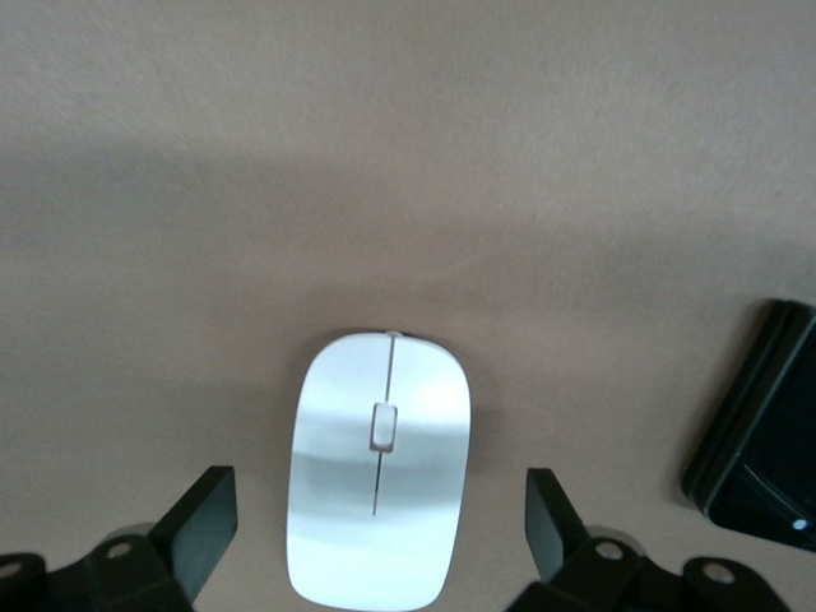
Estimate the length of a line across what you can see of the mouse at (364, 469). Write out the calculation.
Real span ≈ 5.5 cm
Edges: (291, 461), (464, 480)
Apparent span = √((464 − 291)² + (480 − 461)²) = 174 px
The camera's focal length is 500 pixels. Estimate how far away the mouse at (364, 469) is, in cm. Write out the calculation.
Distance from the camera = focal length × real span / apparent span = 500 × 5.5 / 174 = 15.8 cm
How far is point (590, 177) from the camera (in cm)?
15.5
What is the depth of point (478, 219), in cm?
15.8
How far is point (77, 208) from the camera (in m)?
0.155
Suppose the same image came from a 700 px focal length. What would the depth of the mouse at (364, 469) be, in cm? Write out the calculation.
Distance from the camera = focal length × real span / apparent span = 700 × 5.5 / 174 = 22.1 cm
